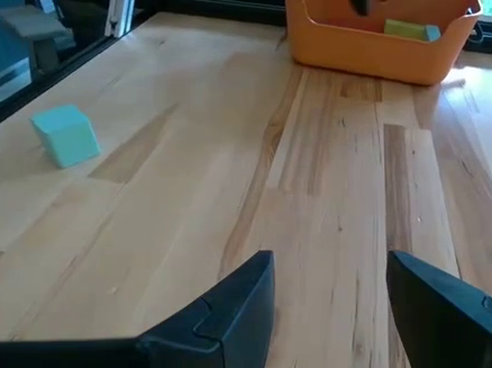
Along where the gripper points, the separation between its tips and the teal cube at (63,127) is 0.15 metres.
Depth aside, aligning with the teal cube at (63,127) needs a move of 0.17 metres left and 0.02 metres up.
